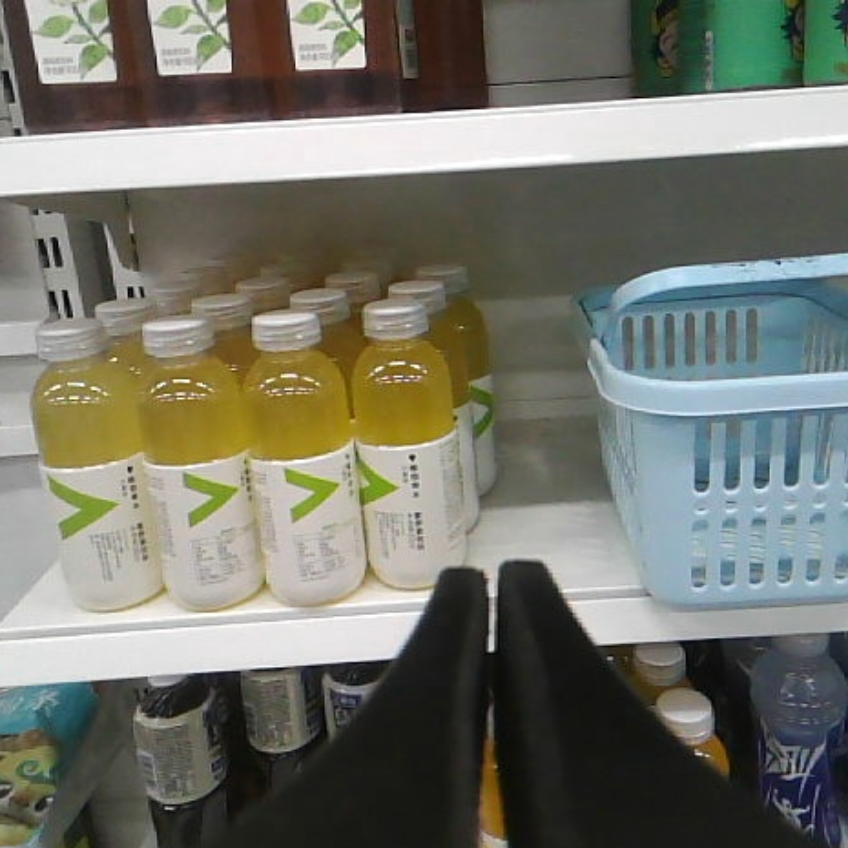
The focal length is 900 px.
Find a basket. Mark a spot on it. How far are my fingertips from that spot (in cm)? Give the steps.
Where the fingertips would meet: pixel (486, 627), depth ≈ 12.0 cm
Basket: pixel (785, 493), depth ≈ 50.6 cm
Ahead = object depth − fingertip depth = 50.6 − 12.0 = 38.6 cm
Right of the fingertips ≈ 16.8 cm
Down from the fingertips ≈ 2.1 cm
Distance = √(ahead² + right² + down²) = √(38.6² + 16.8² + 2.1²) = 42.1 cm
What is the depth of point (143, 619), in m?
0.577
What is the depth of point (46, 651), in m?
0.566
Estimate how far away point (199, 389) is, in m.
0.540
